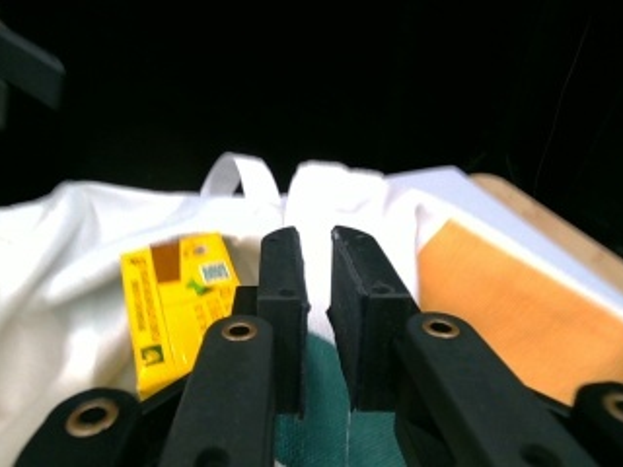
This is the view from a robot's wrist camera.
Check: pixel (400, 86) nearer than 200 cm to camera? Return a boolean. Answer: True
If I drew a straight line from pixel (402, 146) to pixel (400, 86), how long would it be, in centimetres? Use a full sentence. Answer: Going straight from pixel (402, 146) to pixel (400, 86) covers 18.7 cm.
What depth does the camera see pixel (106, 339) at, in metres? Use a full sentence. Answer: Pixel (106, 339) lies at roughly 0.199 m from the camera.
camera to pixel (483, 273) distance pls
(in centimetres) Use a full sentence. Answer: Pixel (483, 273) sits 17.4 cm from the camera.
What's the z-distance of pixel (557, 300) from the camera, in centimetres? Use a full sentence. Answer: The range from the camera to pixel (557, 300) is 16.4 cm.
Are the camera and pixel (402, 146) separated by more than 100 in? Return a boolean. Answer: False
